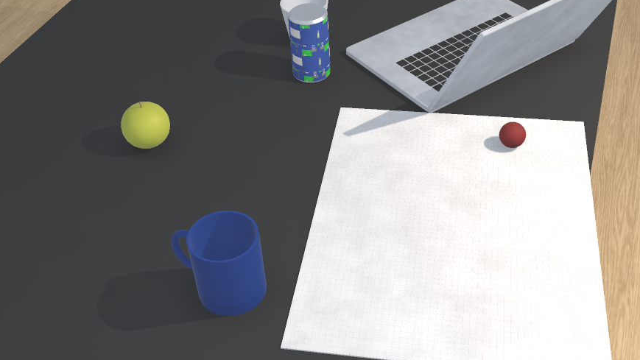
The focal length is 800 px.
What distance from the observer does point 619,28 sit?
2.748m

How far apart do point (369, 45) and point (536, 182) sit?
433mm

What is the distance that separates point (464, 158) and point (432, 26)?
36.4 centimetres

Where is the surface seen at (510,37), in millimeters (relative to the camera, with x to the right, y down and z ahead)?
(280, -211, 1187)

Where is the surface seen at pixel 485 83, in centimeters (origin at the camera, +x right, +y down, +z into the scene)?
(27.7, -16.1, 134.6)

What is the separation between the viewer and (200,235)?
101.8cm

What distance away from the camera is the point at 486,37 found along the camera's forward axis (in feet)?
3.686

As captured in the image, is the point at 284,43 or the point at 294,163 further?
the point at 284,43

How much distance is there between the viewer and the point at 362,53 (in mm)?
1428

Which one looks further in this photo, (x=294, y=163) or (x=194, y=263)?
(x=294, y=163)

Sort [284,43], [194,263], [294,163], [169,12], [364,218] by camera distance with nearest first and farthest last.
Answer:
[194,263]
[364,218]
[294,163]
[284,43]
[169,12]

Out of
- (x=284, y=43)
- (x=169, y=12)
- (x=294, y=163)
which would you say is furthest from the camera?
(x=169, y=12)

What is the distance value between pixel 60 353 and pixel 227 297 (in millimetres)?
215

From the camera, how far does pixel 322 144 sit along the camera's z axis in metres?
1.264

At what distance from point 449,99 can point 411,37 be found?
8.16 inches

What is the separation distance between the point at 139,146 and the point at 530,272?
618 mm

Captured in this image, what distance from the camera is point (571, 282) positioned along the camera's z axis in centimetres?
102.7

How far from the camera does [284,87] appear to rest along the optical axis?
4.551ft

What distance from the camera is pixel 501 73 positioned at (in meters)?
1.349

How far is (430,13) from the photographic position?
1.518 meters

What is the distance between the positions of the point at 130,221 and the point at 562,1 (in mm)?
706

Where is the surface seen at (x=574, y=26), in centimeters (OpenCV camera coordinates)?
(42.9, -25.8, 135.4)
